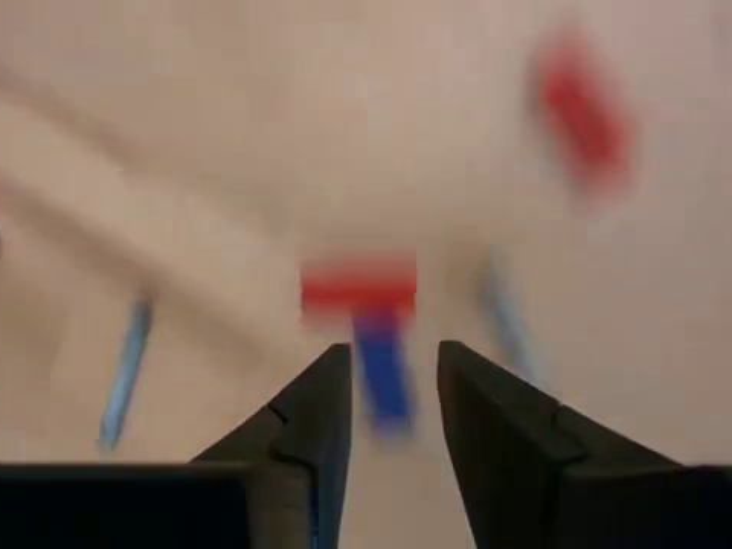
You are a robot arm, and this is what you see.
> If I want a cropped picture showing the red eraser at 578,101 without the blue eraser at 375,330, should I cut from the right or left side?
left
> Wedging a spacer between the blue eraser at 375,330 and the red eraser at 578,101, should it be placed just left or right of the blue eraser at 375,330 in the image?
right
